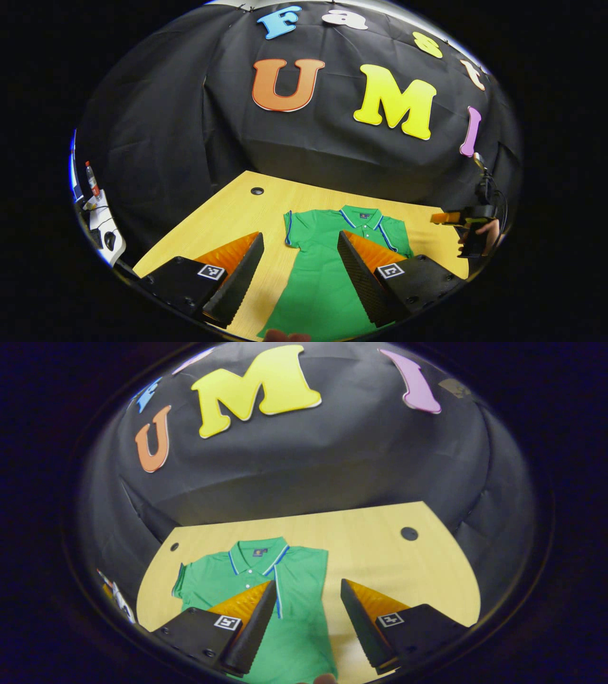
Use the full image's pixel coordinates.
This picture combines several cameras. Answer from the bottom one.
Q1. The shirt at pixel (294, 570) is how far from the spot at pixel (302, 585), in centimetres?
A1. 4.9 cm.

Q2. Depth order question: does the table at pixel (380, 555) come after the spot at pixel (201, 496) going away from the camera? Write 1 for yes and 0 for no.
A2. 0

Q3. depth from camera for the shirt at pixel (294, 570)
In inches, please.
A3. 13.1 in.

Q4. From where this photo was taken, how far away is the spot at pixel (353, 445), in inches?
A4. 12.8 in.

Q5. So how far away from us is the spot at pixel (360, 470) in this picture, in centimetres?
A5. 37.7 cm.

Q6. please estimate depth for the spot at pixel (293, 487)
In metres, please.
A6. 0.425 m.

